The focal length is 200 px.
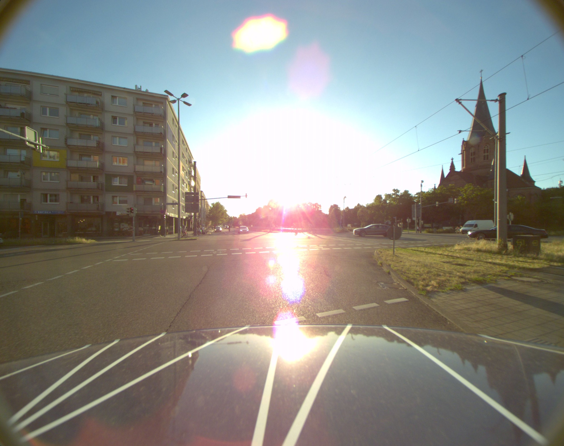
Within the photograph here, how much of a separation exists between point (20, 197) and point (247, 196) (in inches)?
1128

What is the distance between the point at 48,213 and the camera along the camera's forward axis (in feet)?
83.6

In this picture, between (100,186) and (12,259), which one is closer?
(12,259)

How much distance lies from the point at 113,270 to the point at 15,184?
1243 inches

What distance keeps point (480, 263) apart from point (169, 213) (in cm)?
3457

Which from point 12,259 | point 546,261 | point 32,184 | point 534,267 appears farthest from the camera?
point 32,184

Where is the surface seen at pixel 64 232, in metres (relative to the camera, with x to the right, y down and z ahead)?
(-31.07, 1.01, 28.08)

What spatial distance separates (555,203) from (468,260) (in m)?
84.5

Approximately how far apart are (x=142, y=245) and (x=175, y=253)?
6.62 metres

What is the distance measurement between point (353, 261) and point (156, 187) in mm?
29977

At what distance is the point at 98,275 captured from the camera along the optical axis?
666 centimetres

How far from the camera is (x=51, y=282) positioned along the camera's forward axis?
5937mm

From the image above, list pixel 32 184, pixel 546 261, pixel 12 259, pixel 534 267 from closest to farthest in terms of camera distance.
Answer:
pixel 534 267
pixel 546 261
pixel 12 259
pixel 32 184

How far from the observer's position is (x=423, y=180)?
48024mm

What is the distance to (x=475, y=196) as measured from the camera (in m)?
48.4

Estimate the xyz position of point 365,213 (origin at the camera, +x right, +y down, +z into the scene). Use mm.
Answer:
(23025, -3328, 55723)

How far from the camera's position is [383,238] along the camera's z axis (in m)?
20.0

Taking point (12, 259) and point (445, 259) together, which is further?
point (12, 259)

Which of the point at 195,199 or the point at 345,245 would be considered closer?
the point at 345,245

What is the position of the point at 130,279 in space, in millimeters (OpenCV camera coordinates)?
(-4767, 1678, 6199)

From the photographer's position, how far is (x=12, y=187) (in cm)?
2398

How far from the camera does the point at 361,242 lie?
16724mm

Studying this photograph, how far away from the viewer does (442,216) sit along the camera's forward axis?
211 ft
